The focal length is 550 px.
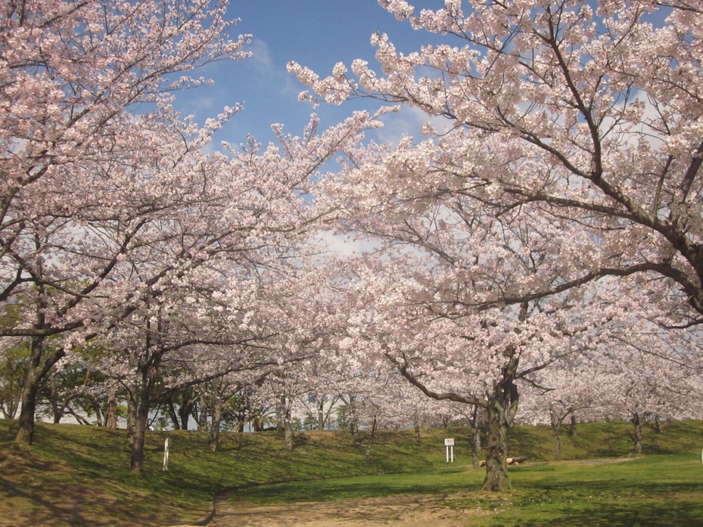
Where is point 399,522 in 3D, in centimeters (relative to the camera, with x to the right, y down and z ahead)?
(125, 679, 1454)

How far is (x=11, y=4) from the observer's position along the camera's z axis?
8.30 m

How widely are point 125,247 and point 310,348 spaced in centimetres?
775

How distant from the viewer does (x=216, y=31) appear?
37.5 ft

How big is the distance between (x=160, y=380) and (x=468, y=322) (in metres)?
28.6

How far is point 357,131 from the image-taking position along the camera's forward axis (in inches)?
604

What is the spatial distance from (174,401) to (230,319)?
45367 millimetres

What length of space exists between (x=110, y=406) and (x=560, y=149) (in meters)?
43.0

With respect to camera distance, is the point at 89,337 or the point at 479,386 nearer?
the point at 89,337

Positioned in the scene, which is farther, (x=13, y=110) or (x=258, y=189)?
(x=258, y=189)

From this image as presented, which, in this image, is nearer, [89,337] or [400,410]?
[89,337]

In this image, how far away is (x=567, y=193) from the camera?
8.71 metres

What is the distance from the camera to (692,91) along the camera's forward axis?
751 centimetres

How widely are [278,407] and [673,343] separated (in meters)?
30.4

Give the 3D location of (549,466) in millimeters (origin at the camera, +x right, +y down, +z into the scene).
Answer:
(13559, 13869, 37906)

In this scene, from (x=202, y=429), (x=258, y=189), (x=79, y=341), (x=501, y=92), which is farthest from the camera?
(x=202, y=429)

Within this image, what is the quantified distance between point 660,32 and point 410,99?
3678 millimetres

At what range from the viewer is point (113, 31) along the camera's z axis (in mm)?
10055

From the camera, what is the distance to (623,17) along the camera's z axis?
7.96m

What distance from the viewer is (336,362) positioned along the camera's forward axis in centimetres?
1672

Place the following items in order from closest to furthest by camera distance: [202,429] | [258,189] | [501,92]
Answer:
[501,92], [258,189], [202,429]

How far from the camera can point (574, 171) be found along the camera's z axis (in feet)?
23.2

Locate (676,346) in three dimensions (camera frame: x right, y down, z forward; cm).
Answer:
(984, 252, 1677)
